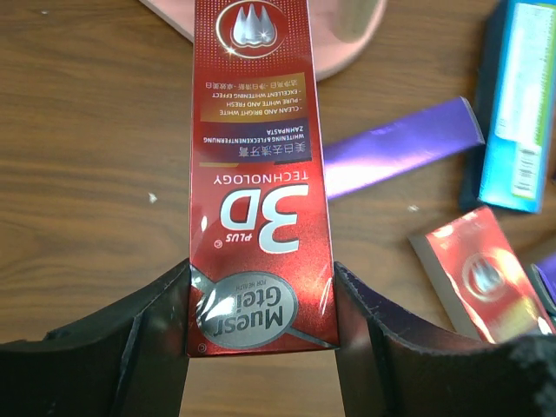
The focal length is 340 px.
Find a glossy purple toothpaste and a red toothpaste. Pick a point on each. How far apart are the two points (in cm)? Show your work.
Glossy purple toothpaste: at (443, 130), depth ~ 26.2 cm
Red toothpaste: at (261, 299), depth ~ 12.2 cm
Gap across the image ~ 16.3 cm
Depth gap = 26.2 - 12.2 = 14.0 cm
Total distance = sqrt(gap across the image**2 + depth gap**2) = sqrt(16.3**2 + 14.0**2) = 21.5 cm
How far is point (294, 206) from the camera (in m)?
0.133
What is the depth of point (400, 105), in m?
0.312
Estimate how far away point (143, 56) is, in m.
0.312
